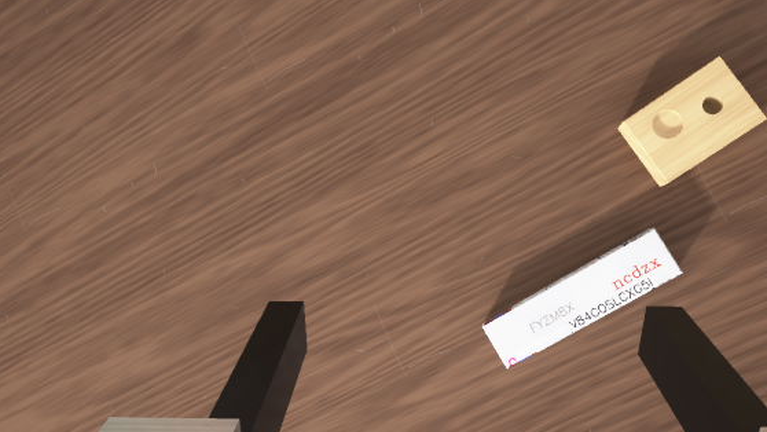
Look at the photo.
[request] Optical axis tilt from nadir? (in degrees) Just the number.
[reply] 15
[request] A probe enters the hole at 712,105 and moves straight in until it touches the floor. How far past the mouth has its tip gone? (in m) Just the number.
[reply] 0.014
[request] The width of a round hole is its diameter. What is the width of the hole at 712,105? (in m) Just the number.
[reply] 0.011
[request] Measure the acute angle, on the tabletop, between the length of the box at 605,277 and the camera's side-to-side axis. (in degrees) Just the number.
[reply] 31
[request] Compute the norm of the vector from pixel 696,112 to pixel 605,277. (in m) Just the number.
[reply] 0.106
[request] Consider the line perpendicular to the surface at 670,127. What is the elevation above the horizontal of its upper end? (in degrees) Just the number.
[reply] 89
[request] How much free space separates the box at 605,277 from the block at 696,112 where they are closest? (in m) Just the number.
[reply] 0.026
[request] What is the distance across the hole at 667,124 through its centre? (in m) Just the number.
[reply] 0.017
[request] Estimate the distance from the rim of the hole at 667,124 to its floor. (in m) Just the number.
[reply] 0.003
